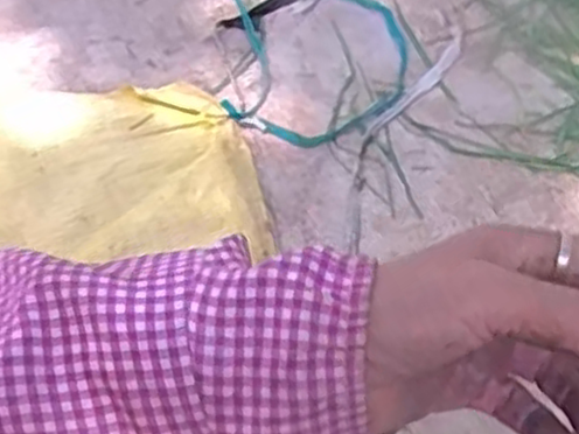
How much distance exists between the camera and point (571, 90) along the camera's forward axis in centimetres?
111.7

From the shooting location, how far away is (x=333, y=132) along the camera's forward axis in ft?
3.618

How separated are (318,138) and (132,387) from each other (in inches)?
32.96

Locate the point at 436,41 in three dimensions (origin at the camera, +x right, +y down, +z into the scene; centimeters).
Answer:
(21.2, -25.3, 123.3)

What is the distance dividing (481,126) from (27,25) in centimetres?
66.8

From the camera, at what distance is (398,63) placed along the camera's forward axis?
3.928ft

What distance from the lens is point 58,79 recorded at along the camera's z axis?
1165 millimetres

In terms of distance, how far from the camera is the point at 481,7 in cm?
128.9

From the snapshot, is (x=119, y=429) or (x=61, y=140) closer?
(x=119, y=429)

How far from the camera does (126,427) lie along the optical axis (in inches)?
11.16

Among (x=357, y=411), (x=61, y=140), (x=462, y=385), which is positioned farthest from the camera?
(x=61, y=140)

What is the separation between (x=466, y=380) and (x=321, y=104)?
83.5 cm

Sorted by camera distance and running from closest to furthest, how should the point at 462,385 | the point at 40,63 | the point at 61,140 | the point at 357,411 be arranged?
the point at 357,411, the point at 462,385, the point at 61,140, the point at 40,63

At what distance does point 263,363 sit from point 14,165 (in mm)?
843

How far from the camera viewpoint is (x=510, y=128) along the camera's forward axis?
1102 millimetres

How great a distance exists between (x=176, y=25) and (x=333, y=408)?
1.086m

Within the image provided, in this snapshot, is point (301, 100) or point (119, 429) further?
point (301, 100)

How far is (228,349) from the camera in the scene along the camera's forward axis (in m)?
0.270

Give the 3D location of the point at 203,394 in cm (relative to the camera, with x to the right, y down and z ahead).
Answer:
(-2.7, 5.7, 27.2)

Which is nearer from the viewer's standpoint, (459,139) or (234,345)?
(234,345)

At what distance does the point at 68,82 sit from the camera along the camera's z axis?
1164 mm

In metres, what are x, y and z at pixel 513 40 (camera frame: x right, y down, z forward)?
(0.318, -0.252, 1.210)

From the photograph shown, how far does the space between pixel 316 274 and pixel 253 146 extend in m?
0.833
